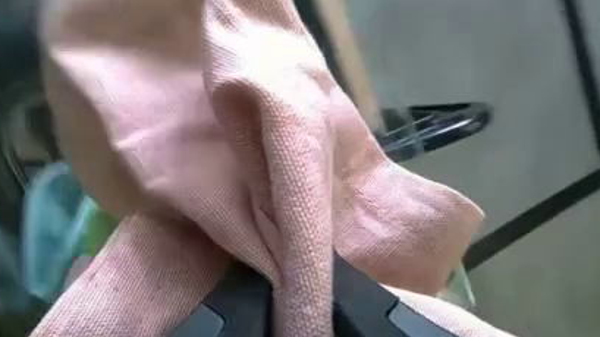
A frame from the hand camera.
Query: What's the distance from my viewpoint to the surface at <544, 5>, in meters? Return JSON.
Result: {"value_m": 1.473}
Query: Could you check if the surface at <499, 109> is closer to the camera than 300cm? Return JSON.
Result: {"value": true}
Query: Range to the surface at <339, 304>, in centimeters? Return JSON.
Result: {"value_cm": 7.6}
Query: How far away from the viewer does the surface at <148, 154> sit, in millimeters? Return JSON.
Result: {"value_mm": 103}
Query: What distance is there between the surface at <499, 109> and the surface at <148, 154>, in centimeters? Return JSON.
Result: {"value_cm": 148.4}
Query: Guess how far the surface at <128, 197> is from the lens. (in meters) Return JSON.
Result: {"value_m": 0.108}
